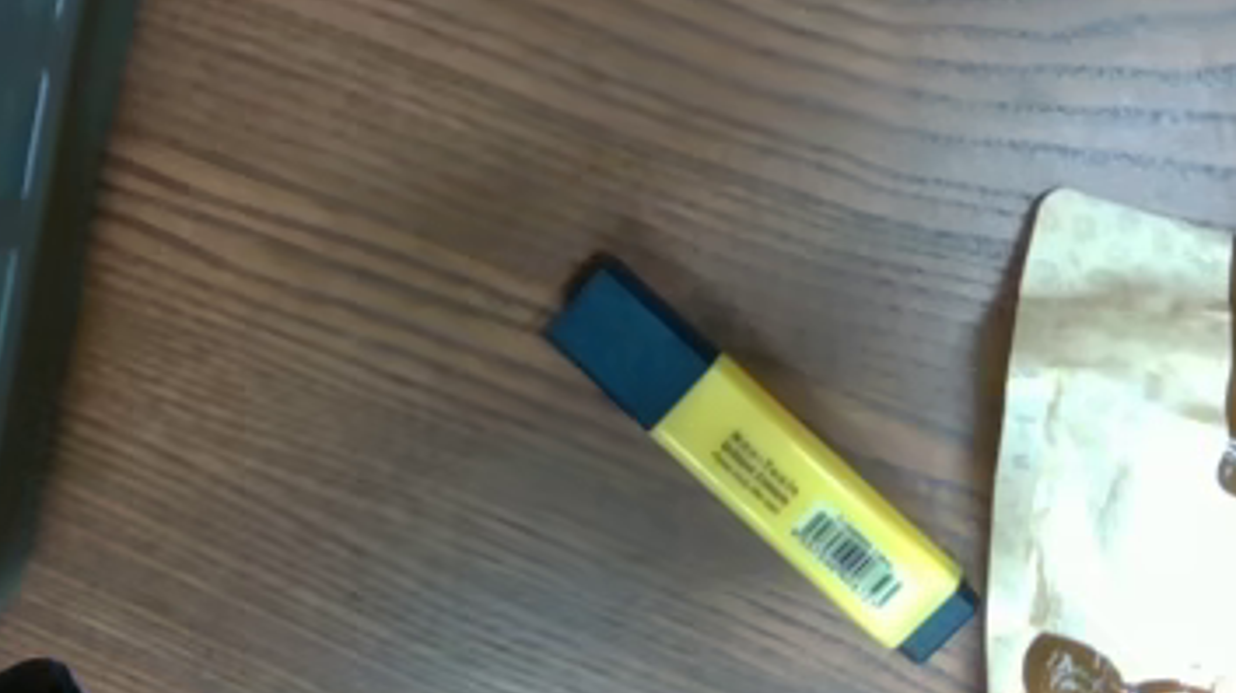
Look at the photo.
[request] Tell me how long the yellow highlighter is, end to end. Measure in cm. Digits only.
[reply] 11.5
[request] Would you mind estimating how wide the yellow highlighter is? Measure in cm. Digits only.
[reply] 2.4
